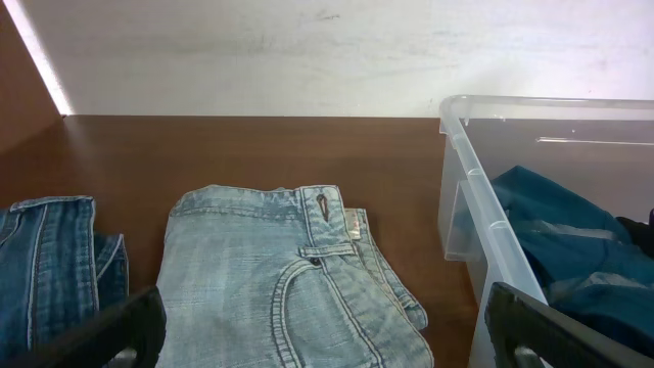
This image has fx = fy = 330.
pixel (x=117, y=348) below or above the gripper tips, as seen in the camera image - below
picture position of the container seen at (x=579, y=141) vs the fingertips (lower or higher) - higher
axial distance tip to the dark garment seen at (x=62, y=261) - 5.4 inches
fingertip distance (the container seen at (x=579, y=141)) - 13.4 inches
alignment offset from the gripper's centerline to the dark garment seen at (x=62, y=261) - 8.3 inches left / 3.9 inches down
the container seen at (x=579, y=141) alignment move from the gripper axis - 9.6 inches right / 1.2 inches down
